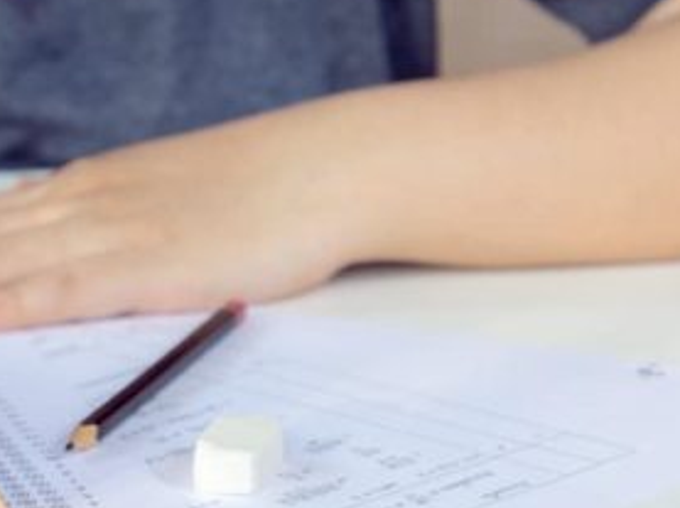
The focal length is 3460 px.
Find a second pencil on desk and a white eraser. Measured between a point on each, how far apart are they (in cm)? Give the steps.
Second pencil on desk: pixel (155, 376), depth ≈ 100.2 cm
White eraser: pixel (236, 455), depth ≈ 91.9 cm
Gap across the image ≈ 2.5 cm
Depth gap = 100.2 - 91.9 = 8.3 cm
Total distance = sqrt(gap across the image^2 + depth gap^2) = sqrt(2.5^2 + 8.3^2) = 8.7 cm
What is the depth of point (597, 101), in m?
1.168
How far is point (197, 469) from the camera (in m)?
0.924
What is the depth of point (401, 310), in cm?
109.5
